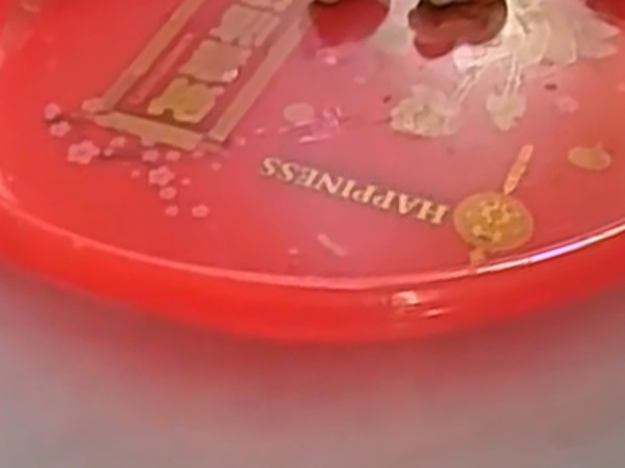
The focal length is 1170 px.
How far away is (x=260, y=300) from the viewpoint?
0.19 meters

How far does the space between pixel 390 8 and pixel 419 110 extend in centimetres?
4.1

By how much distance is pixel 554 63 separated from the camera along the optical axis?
0.897 ft

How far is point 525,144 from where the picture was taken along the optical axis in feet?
0.83

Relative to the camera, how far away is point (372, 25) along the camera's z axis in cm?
28.7

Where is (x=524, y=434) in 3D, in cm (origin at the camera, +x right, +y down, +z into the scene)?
(3.6, 3.5, 20.3)

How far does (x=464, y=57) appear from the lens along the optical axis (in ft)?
0.90

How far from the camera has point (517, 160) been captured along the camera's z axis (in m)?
0.25

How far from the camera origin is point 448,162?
0.25m

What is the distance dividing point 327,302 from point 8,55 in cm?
13.3

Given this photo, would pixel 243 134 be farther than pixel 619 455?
Yes

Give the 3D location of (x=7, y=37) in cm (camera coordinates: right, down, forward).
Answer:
(-7.6, -4.9, 28.8)

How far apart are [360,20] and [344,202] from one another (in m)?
0.07

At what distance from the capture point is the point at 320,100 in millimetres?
265

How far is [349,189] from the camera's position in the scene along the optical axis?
243 mm

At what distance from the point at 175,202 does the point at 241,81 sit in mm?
41

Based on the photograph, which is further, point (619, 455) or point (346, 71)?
point (346, 71)

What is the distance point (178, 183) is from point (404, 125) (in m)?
0.05

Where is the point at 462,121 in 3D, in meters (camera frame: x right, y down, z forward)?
(0.033, -0.025, 0.259)

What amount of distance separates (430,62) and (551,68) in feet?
0.09
